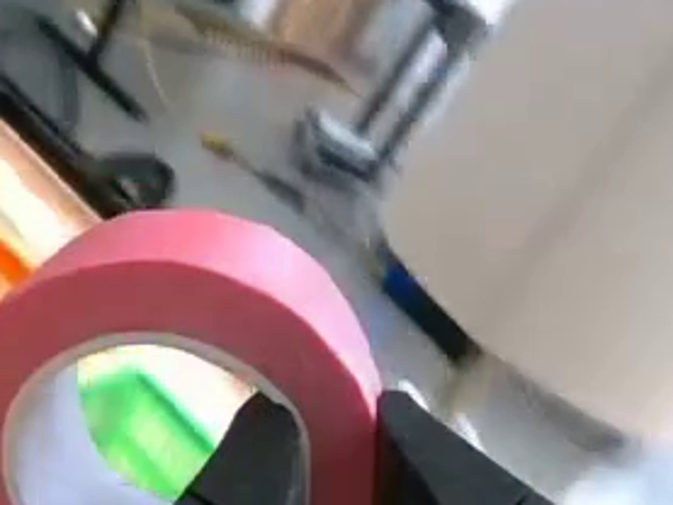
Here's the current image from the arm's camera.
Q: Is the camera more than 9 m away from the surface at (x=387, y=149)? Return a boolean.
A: false
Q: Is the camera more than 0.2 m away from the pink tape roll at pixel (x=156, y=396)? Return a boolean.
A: true
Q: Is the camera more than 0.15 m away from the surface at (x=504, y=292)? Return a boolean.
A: true
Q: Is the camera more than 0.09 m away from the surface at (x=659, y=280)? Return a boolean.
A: true
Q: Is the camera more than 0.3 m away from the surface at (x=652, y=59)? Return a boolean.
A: false
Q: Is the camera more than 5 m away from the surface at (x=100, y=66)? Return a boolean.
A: false
